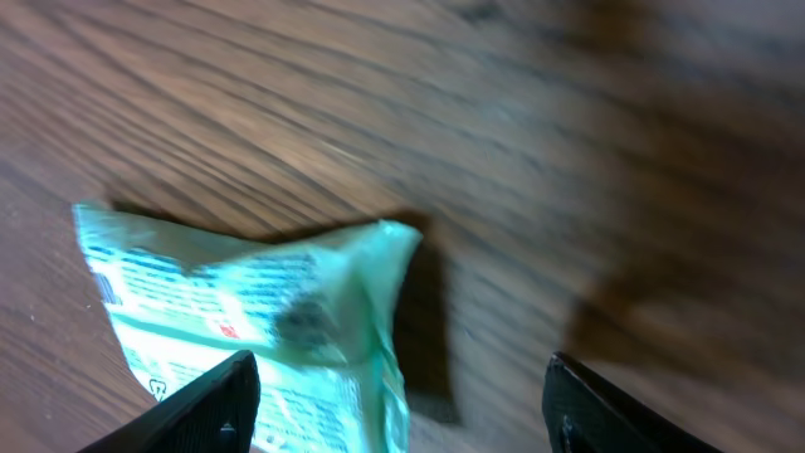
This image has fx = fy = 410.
Could you estimate how far the green packet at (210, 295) is from the fingertips of the gripper? Approx. 57 millimeters.
